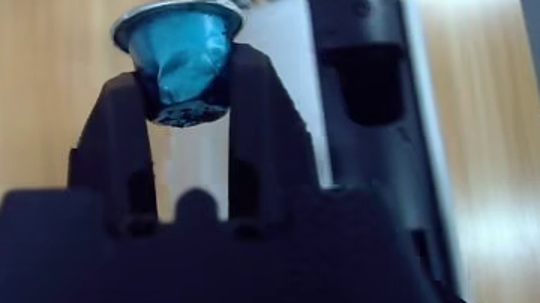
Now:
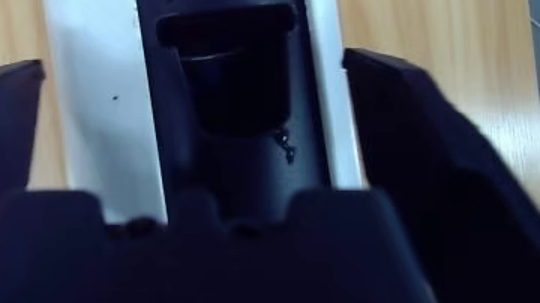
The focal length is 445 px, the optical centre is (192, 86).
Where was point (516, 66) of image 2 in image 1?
[531, 132]
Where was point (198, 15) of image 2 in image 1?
[350, 48]
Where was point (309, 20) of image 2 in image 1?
[415, 57]
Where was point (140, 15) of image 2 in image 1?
[316, 46]
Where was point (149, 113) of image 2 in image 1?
[320, 108]
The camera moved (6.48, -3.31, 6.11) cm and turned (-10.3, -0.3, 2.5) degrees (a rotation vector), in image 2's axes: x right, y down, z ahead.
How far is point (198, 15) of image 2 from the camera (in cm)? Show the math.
Same point in image 1: (350, 48)
Lens distortion: small
With the camera's turn undone = (350, 48) rotated by (10.3, 0.3, -2.5) degrees = (354, -42)
Parallax in x = 354 - 198 = 156 px
Pixels from centre = 354 - 192 = 162 px
Depth = (focal length × move right - pixels from centre × move ahead) / parallax = (445 × 6.48 - 162 × 6.11) / 156 = (2883.6 - 989.82) / 156 = 1893.78 / 156 = 12.1 cm
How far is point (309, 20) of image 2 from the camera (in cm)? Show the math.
Same point in image 1: (415, 57)
Lens distortion: small
With the camera's turn undone = (415, 57) rotated by (10.3, 0.3, -2.5) degrees = (422, -36)
Parallax in x = 422 - 309 = 113 px
Pixels from centre = 422 - 192 = 230 px
Depth = (focal length × move right - pixels from centre × move ahead) / parallax = (445 × 6.48 - 230 × 6.11) / 113 = (2883.6 - 1405.3) / 113 = 1478.3 / 113 = 13.1 cm
